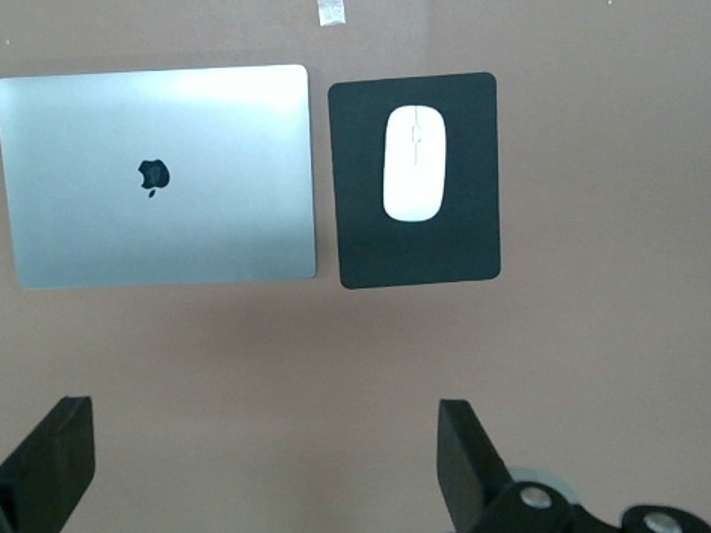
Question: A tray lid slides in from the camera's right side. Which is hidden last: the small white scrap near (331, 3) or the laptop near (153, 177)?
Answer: the laptop

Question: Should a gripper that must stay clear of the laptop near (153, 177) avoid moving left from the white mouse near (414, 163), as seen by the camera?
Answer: yes

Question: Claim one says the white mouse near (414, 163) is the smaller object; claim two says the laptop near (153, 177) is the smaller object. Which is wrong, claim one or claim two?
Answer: claim two

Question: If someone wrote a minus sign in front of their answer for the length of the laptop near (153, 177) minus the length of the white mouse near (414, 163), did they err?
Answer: yes

